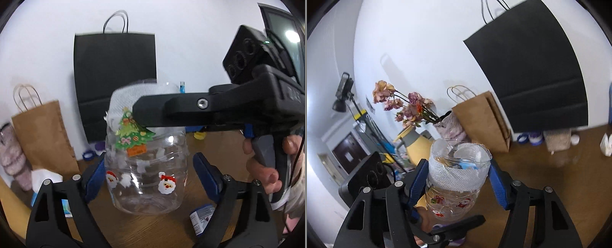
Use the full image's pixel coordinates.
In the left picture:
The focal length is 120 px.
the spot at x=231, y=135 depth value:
60 centimeters
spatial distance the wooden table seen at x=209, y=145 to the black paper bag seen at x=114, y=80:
50 centimeters
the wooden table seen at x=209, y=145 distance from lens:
52 centimeters
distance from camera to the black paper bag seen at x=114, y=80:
30 centimeters
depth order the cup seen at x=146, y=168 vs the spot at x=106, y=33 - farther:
The spot at x=106, y=33
